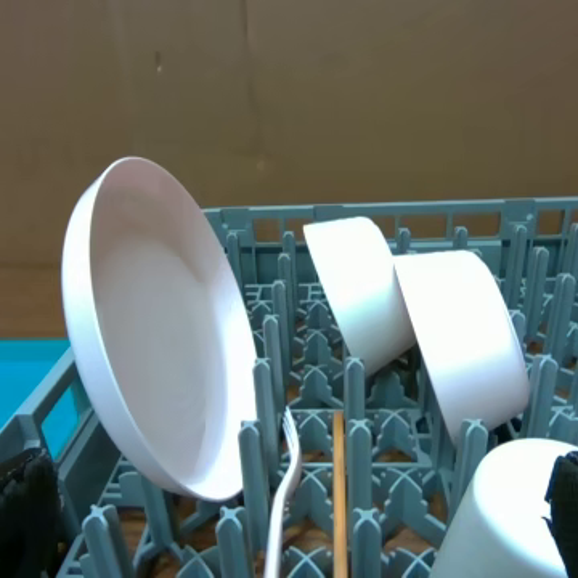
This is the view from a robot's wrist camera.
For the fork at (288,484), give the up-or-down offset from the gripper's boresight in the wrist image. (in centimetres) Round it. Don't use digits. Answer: down: thirteen centimetres
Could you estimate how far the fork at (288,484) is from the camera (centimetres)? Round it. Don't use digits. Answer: twenty-seven centimetres
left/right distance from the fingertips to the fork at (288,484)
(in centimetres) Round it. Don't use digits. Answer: left: one centimetre
